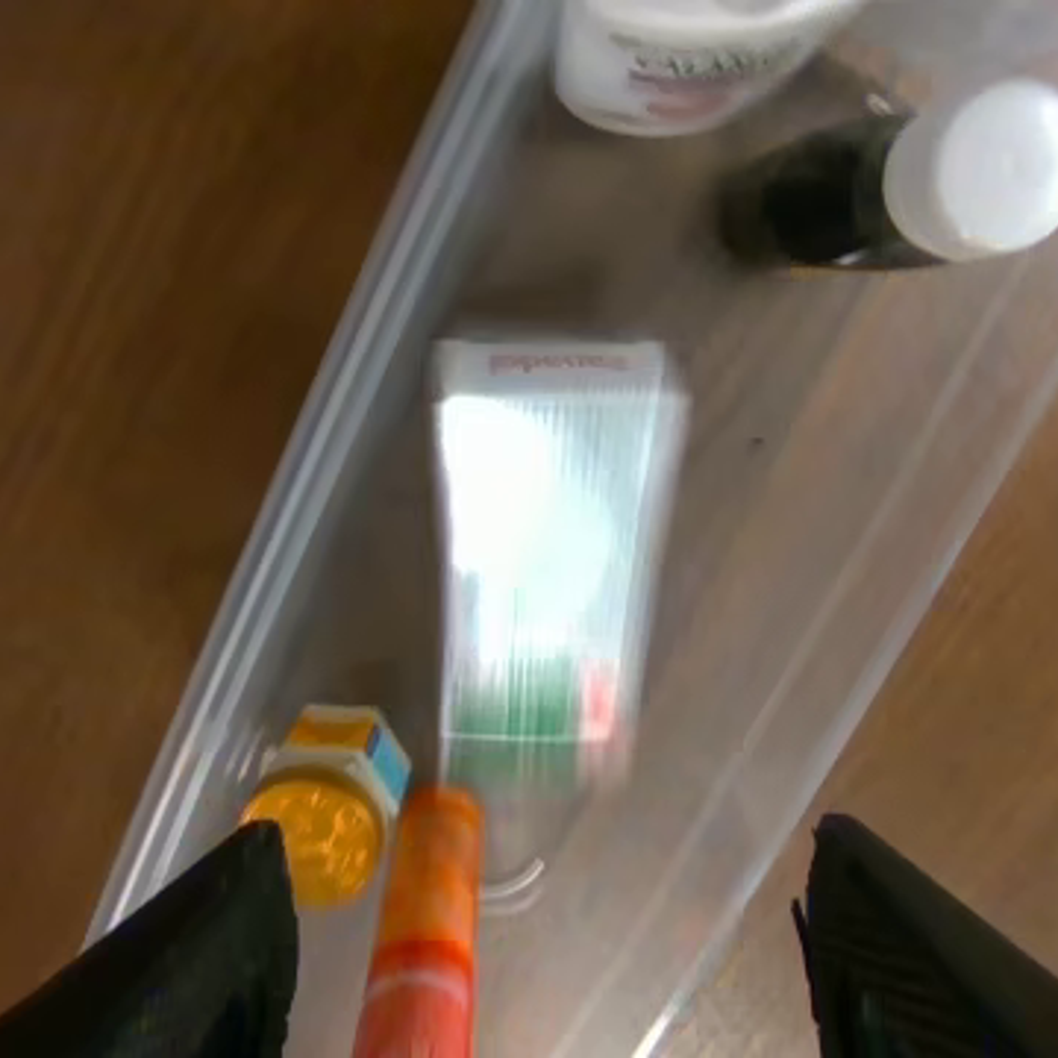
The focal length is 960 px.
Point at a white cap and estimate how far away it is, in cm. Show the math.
Position in the image: (988, 160)
Endpoints: (960, 104), (1018, 249)
Size in pixels = sqrt((1018 - 960)**2 + (249 - 104)**2) = 156 px
Actual size ~ 2.7 cm
Distance from the camera = focal length * actual size / size in pixels = 960 * 2.7 / 156 = 16.6 cm
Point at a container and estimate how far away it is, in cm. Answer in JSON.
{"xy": [871, 380], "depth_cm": 29.1}
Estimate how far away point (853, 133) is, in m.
0.198
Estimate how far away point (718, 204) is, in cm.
27.7
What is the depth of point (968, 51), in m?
0.270
